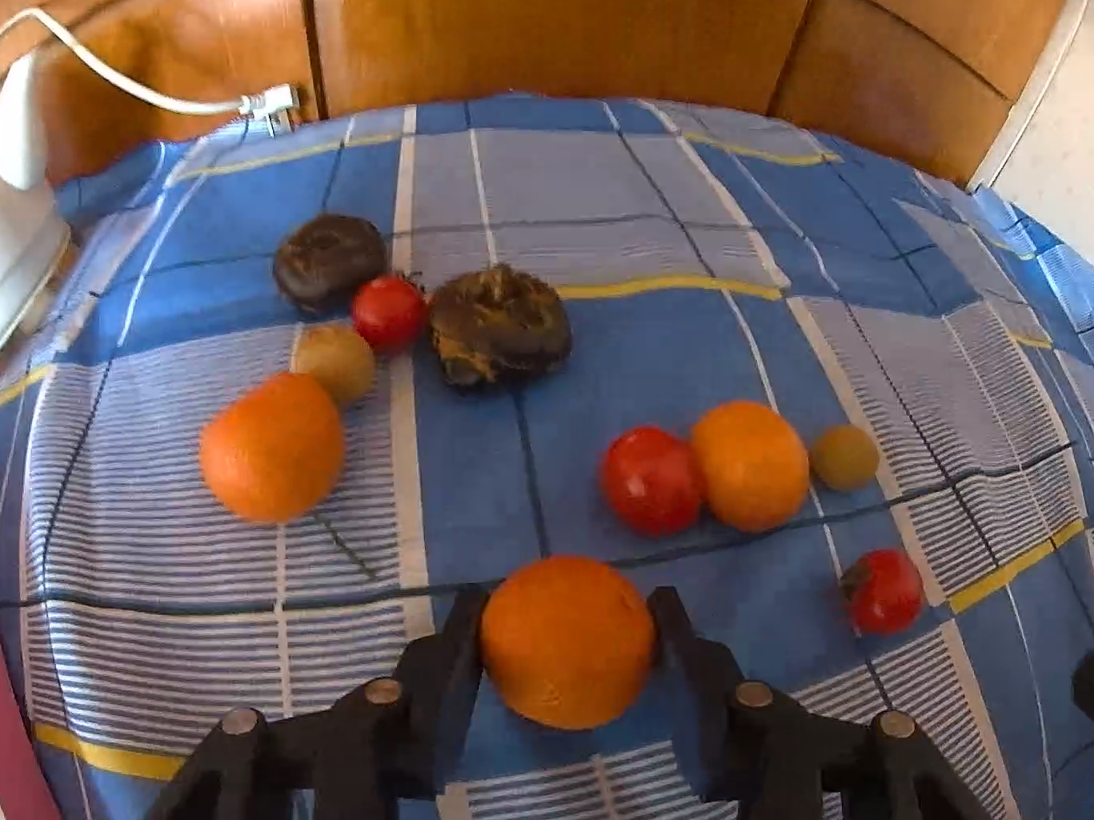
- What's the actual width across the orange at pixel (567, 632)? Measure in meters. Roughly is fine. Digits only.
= 0.04
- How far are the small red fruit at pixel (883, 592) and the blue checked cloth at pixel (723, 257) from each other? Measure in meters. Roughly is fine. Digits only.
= 0.16
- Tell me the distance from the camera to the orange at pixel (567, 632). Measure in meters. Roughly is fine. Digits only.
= 0.10
